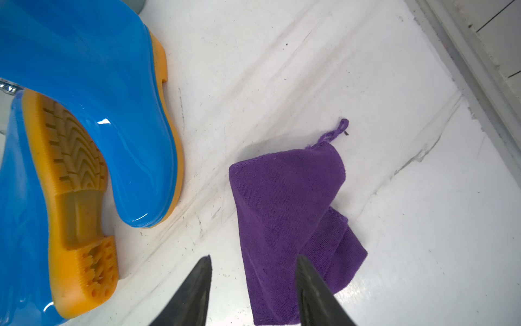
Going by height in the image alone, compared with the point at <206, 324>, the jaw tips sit higher.
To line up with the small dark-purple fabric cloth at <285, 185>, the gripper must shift right.
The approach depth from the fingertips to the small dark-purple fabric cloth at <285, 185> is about 8 centimeters.
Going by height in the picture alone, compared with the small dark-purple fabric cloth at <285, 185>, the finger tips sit lower.
